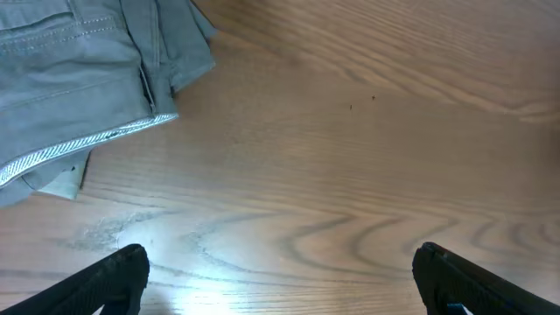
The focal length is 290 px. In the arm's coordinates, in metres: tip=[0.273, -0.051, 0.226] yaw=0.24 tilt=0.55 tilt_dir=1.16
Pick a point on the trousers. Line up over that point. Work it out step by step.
Trousers: pixel (71, 71)
Where the gripper would land: (205, 182)
Offset right in the picture: about -0.110 m
Offset up in the picture: about 0.096 m
Picture right, in the arm's axes = (cos(yaw), sin(yaw)) = (cos(0.24), sin(0.24)) = (0.971, 0.238)
Picture up, in the arm's axes = (-sin(yaw), cos(yaw)) = (-0.238, 0.971)
Move = offset right * picture right + offset up * picture up = -0.110 * (0.971, 0.238) + 0.096 * (-0.238, 0.971) = (-0.130, 0.067) m
Goal = tip + move = (0.273, -0.051) + (-0.130, 0.067) = (0.143, 0.016) m
Length of the move = sqrt((-0.130)^2 + 0.067^2) = 0.146 m
Lined up before the move (within 0.02 m)? 0.146 >= 0.02, so no
